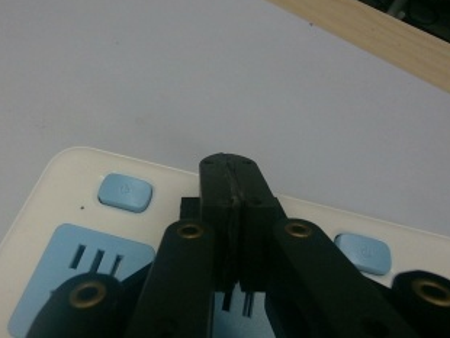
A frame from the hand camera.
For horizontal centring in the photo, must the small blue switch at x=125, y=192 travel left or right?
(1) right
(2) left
1

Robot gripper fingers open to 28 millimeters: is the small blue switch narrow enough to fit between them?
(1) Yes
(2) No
1

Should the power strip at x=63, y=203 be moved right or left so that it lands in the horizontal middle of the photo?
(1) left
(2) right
2

